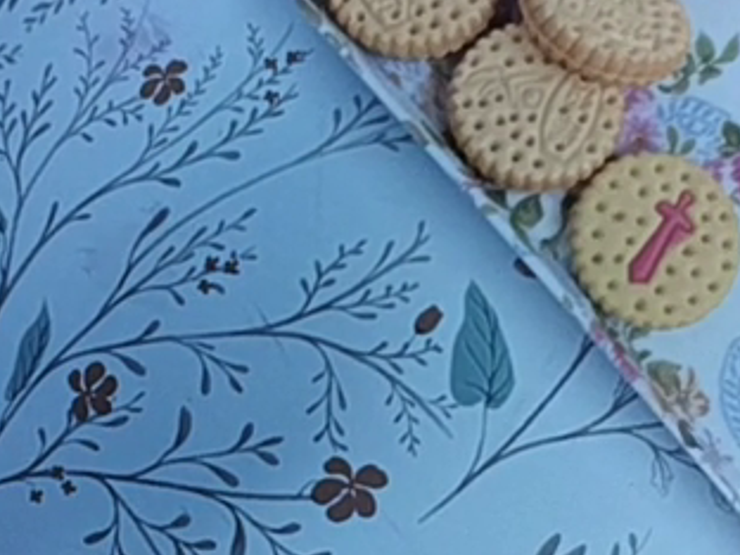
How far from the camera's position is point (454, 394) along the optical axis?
0.690ft

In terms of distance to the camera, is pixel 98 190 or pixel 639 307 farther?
pixel 98 190

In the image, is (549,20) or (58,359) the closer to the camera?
(549,20)

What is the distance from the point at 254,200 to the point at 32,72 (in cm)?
8.4

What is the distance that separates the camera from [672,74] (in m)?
0.217

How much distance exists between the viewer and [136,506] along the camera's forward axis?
20.9 centimetres

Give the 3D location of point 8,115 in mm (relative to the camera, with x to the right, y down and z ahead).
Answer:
(-111, -50, 228)

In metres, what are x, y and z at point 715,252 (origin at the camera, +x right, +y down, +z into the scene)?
(0.092, -0.007, 0.202)

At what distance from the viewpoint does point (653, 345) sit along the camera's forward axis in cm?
20.7

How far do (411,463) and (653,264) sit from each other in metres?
0.082

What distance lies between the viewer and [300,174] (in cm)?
22.1

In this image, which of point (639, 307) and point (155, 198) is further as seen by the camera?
point (155, 198)

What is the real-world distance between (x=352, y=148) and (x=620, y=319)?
0.281ft

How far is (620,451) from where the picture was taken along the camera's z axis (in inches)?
8.10

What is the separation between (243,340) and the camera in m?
0.215

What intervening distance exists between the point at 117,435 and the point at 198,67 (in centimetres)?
10.6

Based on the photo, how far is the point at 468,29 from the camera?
0.210 meters

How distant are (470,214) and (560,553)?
0.310ft

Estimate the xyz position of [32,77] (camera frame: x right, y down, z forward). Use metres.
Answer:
(-0.104, -0.062, 0.229)

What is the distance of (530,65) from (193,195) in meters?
0.098

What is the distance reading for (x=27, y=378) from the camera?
0.216m
